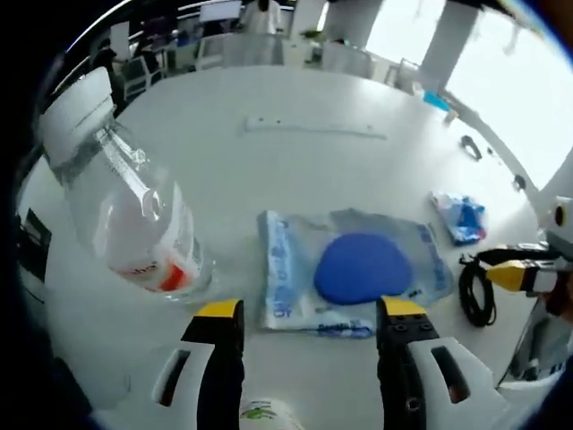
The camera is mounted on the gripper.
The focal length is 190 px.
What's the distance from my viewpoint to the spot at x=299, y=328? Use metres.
0.142
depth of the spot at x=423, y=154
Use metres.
0.365
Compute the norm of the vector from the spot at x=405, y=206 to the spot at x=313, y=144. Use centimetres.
17.2
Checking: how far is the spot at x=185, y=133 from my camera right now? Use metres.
0.265
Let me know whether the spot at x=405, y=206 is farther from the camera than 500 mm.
No.
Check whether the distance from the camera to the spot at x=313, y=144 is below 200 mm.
No.
